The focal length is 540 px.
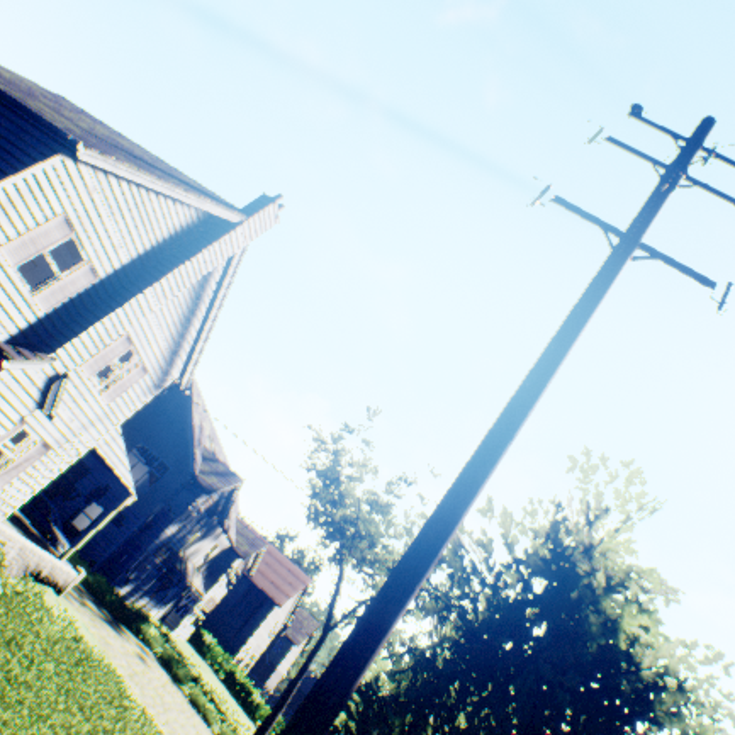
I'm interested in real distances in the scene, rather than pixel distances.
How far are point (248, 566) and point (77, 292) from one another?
40817 mm

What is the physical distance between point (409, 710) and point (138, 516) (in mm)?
31470

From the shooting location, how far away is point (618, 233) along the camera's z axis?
5872 millimetres

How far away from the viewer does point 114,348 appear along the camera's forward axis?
17770 mm

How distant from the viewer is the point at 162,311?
1848 cm

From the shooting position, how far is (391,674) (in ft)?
19.8

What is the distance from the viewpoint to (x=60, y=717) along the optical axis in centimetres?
1537

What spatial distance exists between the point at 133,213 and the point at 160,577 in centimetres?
3176

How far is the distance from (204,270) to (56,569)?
12838mm

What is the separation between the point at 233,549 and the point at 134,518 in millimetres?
15208

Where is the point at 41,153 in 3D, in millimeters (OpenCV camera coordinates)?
(-7306, -4905, 12546)

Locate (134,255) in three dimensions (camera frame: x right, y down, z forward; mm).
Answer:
(-6619, -3327, 16092)

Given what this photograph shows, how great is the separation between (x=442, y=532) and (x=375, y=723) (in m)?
3.67

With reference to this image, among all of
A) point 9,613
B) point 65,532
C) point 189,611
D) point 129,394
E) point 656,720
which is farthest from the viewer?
point 189,611

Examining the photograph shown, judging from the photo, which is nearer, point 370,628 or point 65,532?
point 370,628

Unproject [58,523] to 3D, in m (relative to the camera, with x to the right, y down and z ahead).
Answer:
(-15.21, 7.49, 30.05)

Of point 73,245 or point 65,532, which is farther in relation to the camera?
point 65,532

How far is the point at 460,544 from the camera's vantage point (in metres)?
6.60

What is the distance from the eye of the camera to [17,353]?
1443cm

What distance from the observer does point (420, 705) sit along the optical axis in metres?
6.53

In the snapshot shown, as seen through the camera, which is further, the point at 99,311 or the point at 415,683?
the point at 99,311

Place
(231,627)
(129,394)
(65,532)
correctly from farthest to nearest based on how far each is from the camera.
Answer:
(231,627)
(65,532)
(129,394)

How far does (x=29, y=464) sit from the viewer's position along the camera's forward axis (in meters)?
18.0
